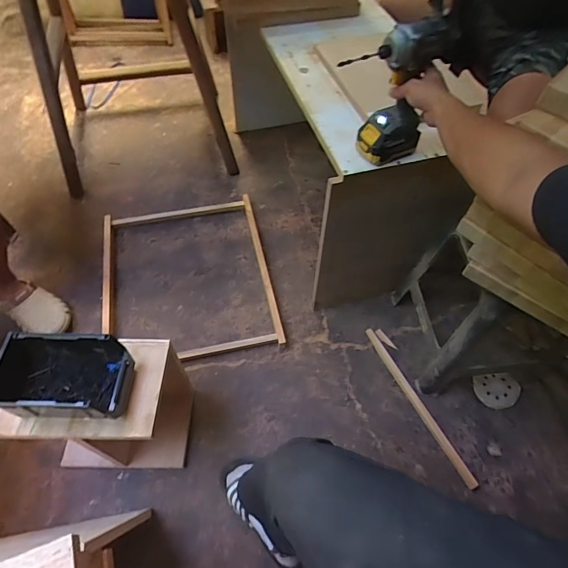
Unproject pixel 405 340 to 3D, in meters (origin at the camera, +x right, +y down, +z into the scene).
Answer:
(0.373, 0.174, 1.198)

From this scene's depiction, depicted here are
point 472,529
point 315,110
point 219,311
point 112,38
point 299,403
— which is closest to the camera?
point 472,529

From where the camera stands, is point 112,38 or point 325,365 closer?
point 325,365

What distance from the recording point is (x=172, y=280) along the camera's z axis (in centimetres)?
128.2

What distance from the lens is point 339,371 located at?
113.0 centimetres

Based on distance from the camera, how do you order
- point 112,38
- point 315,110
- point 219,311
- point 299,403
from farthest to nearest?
point 112,38
point 219,311
point 299,403
point 315,110

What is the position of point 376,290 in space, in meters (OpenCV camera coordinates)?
(0.298, 0.019, 1.255)

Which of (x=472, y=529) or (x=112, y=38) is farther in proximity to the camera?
(x=112, y=38)

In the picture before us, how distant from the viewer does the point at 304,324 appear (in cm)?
122.5

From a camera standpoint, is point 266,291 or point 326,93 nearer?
point 326,93

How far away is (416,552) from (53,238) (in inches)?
58.22

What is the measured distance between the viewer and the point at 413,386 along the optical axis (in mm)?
1121

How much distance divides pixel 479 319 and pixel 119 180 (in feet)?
4.56

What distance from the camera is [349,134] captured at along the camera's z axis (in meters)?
0.90

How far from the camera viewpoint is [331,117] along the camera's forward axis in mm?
916

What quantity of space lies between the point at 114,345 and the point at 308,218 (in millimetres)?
940

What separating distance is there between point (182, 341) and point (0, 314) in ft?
1.77

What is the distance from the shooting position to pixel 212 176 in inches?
64.74

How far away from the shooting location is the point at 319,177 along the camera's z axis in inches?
67.43

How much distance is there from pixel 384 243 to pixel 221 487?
0.76 m

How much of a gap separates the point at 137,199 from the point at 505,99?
1.28 metres

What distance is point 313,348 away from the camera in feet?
3.83

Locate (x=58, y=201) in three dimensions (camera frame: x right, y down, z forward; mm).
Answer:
(-858, -316, 1492)
